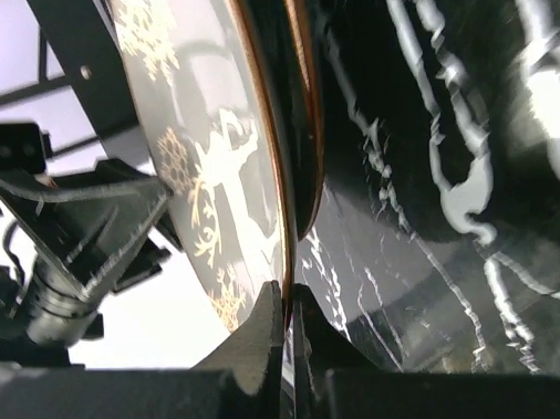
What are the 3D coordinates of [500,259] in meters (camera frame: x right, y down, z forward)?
(0.059, 0.013, 0.112)

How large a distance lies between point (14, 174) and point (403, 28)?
10.51 inches

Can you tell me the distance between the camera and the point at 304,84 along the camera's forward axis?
0.375 ft

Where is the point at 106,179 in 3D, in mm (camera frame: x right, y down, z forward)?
(-130, -22, 332)

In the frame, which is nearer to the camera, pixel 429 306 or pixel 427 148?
pixel 427 148

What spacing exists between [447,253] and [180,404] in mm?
117

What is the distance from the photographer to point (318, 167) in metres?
0.12

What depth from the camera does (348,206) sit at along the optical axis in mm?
180

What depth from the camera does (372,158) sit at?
148 millimetres

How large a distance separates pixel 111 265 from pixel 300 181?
0.557ft

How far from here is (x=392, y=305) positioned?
0.605 feet

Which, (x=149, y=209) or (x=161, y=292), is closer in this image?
(x=149, y=209)

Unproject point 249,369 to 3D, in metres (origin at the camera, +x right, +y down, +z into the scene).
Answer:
(-0.005, 0.028, 0.075)

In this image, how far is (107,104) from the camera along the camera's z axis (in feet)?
1.30

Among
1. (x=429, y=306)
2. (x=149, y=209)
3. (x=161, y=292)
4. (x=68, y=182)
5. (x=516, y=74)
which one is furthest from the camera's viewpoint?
(x=161, y=292)

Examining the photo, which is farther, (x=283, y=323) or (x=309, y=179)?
(x=309, y=179)

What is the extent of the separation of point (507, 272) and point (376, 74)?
6.6cm

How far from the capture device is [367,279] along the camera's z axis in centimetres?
19.5

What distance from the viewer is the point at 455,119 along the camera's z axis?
0.11 meters

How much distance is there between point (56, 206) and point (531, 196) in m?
0.26

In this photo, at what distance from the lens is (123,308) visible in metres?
0.79

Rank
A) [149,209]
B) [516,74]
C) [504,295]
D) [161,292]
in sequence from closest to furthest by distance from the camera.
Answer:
[516,74] → [504,295] → [149,209] → [161,292]

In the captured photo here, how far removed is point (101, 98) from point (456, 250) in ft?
1.18
